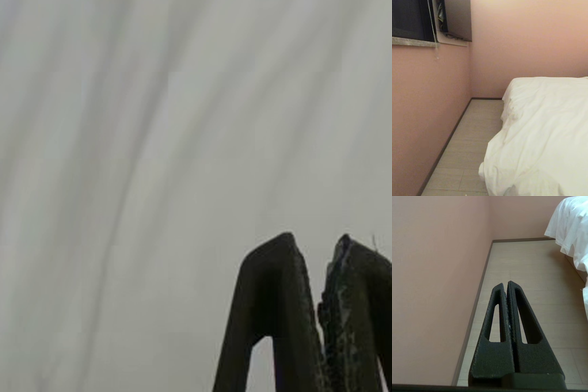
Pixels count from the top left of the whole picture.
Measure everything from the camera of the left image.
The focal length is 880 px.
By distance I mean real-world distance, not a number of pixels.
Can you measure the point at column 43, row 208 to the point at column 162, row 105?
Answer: About 9.1 centimetres.
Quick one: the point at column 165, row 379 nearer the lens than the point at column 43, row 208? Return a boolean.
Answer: True
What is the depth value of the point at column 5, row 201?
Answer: About 53.0 centimetres.
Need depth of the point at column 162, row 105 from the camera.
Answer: About 48.8 centimetres.
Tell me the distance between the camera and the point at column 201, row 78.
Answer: About 48.5 centimetres.
